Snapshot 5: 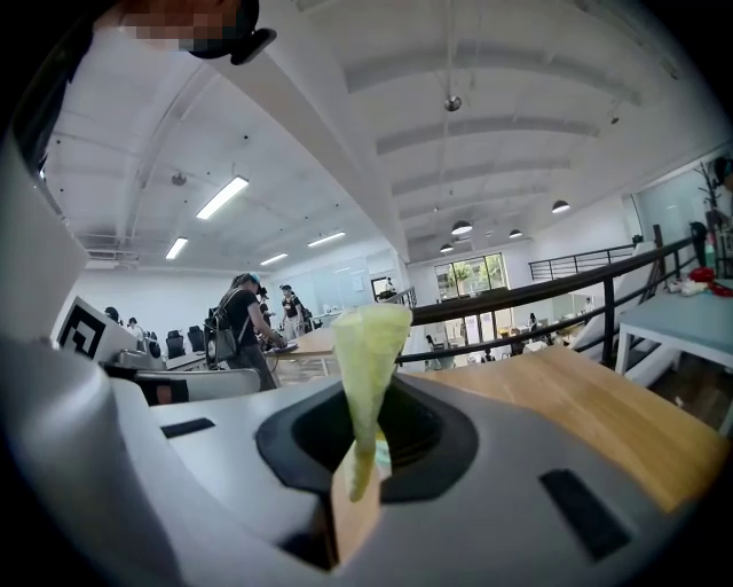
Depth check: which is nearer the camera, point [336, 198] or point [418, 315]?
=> point [418, 315]
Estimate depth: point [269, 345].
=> 1.46 m
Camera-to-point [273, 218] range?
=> 3.98 m
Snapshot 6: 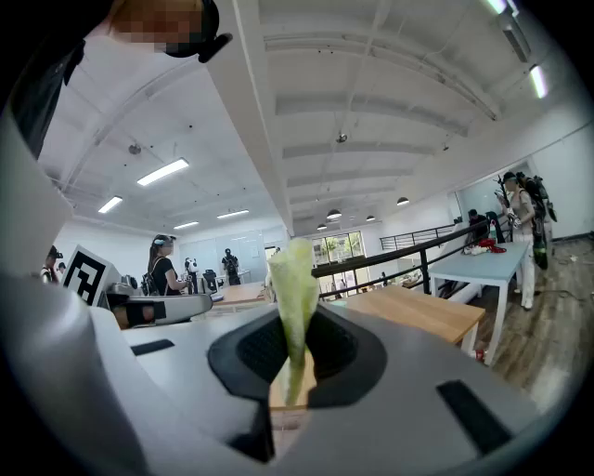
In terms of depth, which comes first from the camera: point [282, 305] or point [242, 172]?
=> point [282, 305]
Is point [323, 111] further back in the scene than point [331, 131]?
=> no
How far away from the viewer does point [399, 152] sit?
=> 3.31 m
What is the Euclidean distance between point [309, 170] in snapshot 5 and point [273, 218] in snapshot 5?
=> 1.86 m
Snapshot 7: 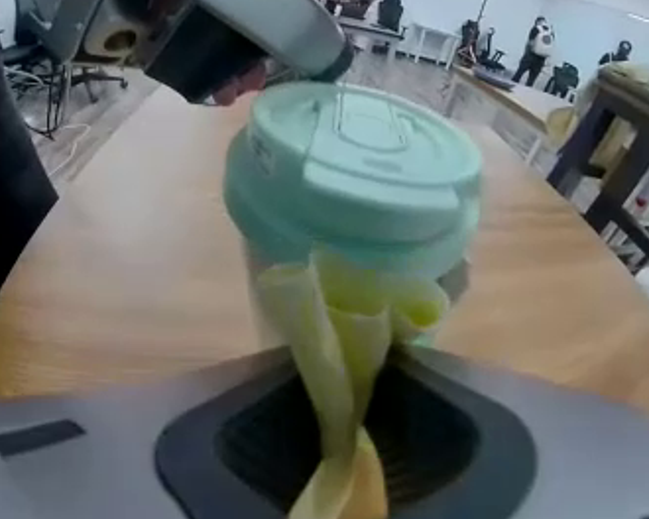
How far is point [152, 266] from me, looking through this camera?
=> 0.26 m
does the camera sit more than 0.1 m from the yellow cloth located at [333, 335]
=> no
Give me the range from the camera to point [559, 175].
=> 0.54 m
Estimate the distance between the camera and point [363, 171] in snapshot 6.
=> 4.36 m
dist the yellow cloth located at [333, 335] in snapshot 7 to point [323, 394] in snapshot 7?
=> 0.02 m
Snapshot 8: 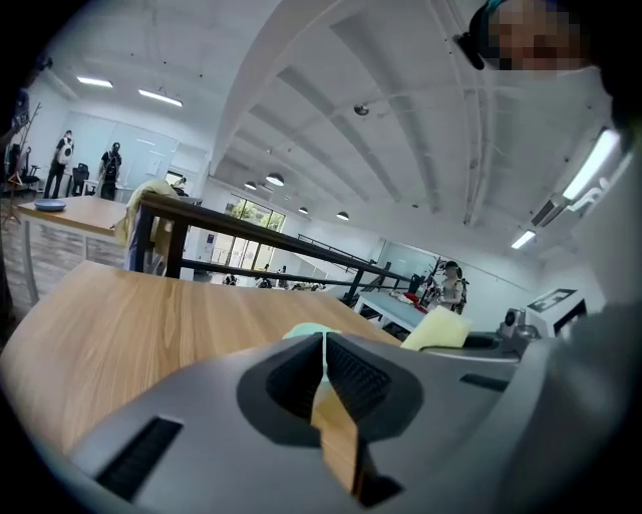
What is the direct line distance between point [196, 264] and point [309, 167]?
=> 5.07 m
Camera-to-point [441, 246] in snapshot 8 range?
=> 4.20 m
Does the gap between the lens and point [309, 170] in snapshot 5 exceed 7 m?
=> no
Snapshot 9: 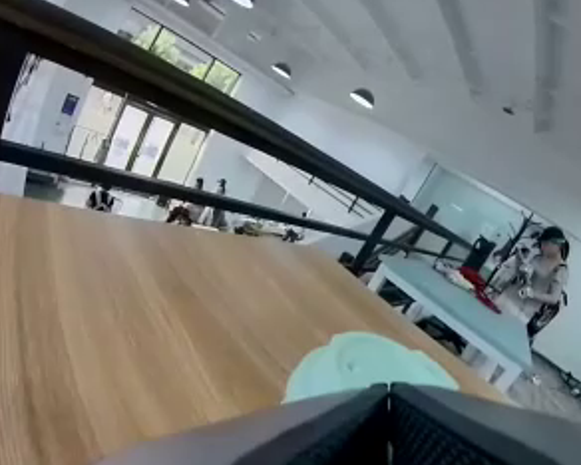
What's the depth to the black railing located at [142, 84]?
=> 0.52 m
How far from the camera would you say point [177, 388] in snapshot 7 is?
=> 0.08 m
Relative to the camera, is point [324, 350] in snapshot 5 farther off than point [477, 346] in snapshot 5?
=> yes
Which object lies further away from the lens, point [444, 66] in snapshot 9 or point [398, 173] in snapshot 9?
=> point [398, 173] in snapshot 9
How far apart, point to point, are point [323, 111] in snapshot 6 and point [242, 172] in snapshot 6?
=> 2.67 m
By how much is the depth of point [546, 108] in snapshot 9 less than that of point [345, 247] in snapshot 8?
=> 3.08 m
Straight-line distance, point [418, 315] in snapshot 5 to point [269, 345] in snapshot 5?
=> 1.43 m
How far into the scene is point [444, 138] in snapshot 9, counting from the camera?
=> 4.96 m
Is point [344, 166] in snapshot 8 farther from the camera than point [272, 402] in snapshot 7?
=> yes
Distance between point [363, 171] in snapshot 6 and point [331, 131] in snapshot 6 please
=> 2.17 m
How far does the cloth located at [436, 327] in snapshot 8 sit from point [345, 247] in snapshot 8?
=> 6.32 m
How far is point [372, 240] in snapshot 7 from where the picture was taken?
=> 0.09 m
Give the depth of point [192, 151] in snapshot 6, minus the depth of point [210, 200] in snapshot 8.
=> -2.54 m
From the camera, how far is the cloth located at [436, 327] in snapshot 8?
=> 0.13 m
